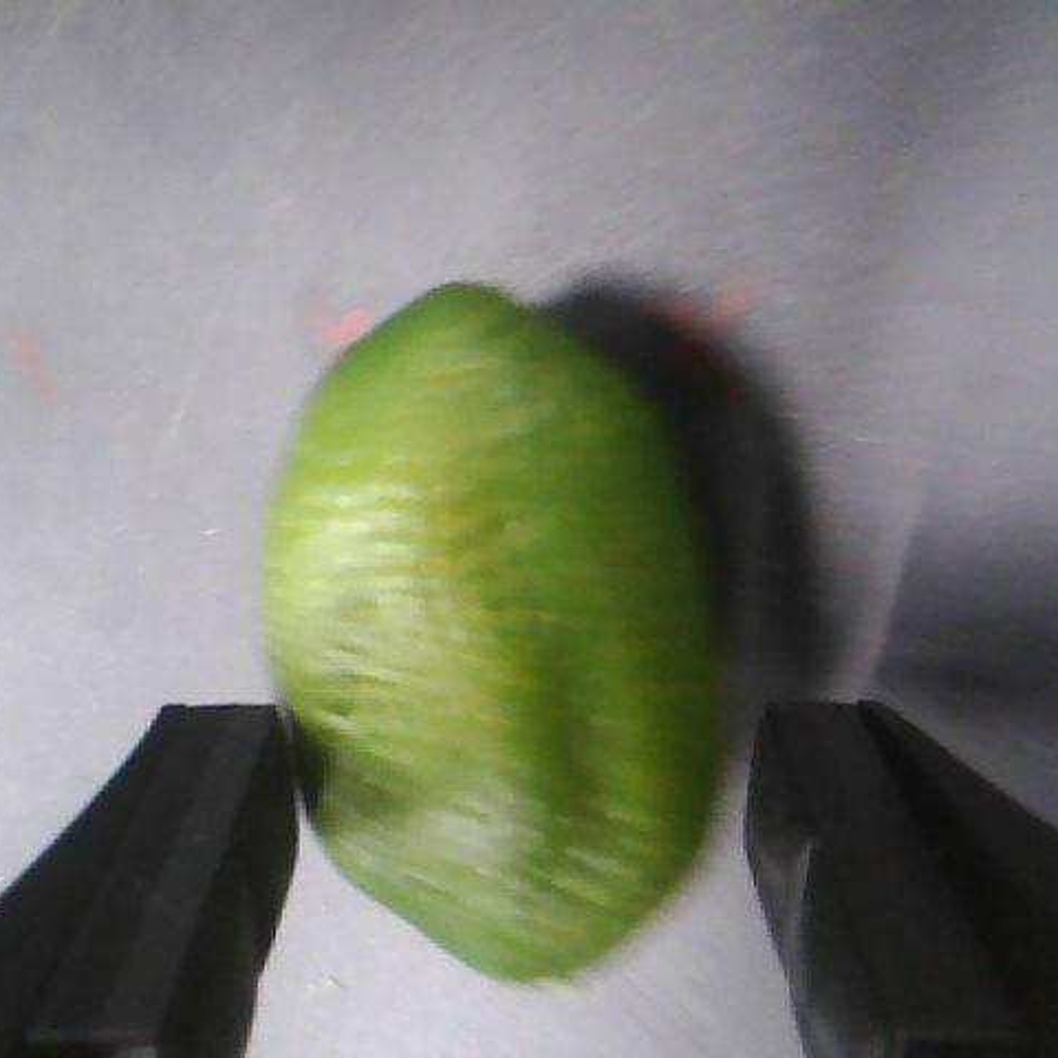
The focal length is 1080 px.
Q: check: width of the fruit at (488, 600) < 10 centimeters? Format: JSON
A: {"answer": true}
